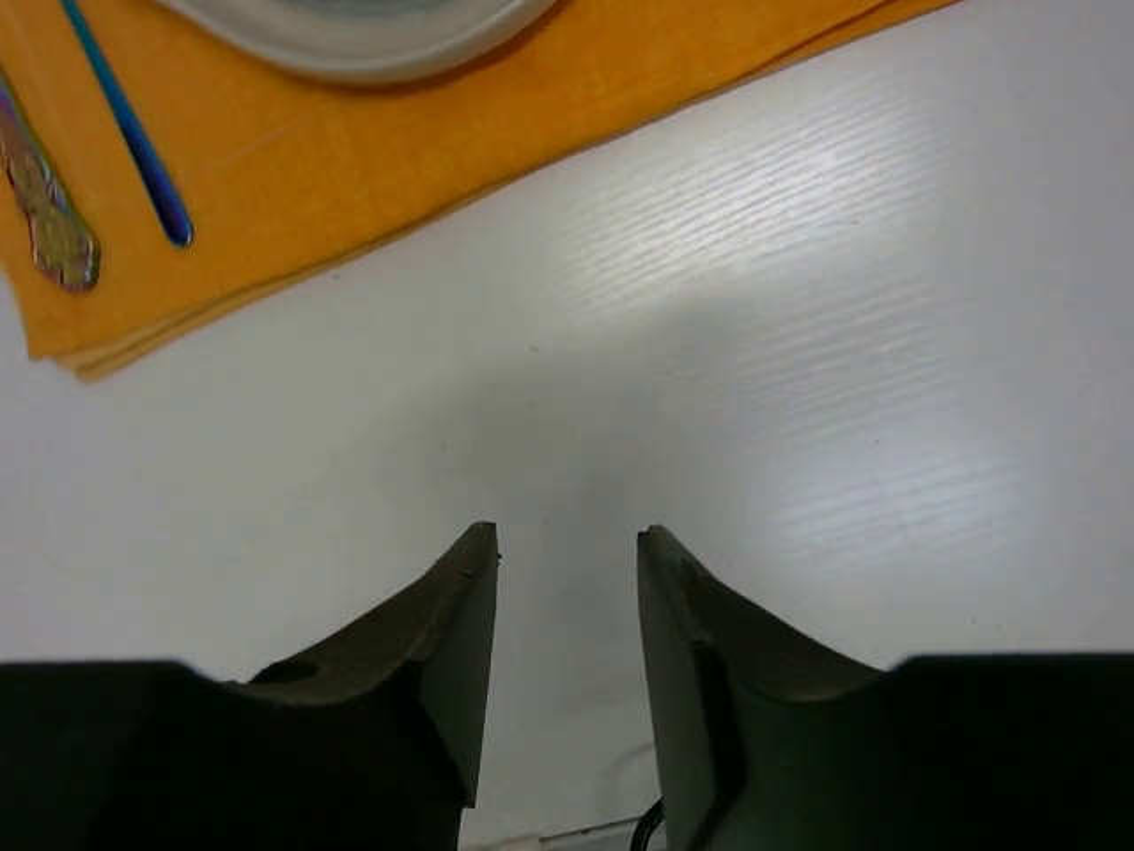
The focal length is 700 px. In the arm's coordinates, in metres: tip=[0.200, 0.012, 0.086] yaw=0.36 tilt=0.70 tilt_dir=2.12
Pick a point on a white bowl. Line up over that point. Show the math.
White bowl: pixel (328, 39)
Where the gripper would land: (615, 446)
Offset right in the image ≈ -0.091 m
Offset up in the image ≈ 0.135 m
Image right, in the arm's axes = (cos(yaw), sin(yaw)) = (cos(0.36), sin(0.36)) = (0.936, 0.352)
Image up, in the arm's axes = (-sin(yaw), cos(yaw)) = (-0.352, 0.936)
Move = offset right * image right + offset up * image up = -0.091 * (0.936, 0.352) + 0.135 * (-0.352, 0.936) = (-0.133, 0.094) m
Goal = tip + move = (0.200, 0.012) + (-0.133, 0.094) = (0.067, 0.106) m
Distance to move = sqrt((-0.133)^2 + 0.094^2) = 0.163 m
Lined up to begin with (within 0.02 m)? 0.163 >= 0.02, so no
